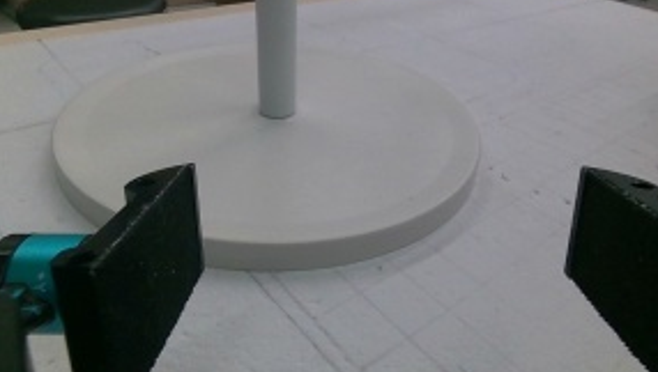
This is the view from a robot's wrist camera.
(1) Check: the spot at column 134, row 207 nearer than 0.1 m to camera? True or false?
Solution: True.
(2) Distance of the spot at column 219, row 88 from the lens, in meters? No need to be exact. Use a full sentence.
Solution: The spot at column 219, row 88 is at a depth of 0.28 m.
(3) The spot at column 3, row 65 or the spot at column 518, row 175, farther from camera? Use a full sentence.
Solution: In terms of distance to the camera, between the spot at column 3, row 65 and the spot at column 518, row 175 the larger belongs to the spot at column 3, row 65.
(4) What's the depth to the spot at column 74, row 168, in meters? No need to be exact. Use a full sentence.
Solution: In camera coordinates, the spot at column 74, row 168 has a depth of 0.21 m.
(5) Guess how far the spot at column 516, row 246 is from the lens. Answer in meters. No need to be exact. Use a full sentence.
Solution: The z-distance from the camera to the spot at column 516, row 246 is 0.20 m.
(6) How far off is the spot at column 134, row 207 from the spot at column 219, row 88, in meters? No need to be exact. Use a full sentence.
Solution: As the crow flies, the spot at column 219, row 88 to the spot at column 134, row 207 is 0.21 m.
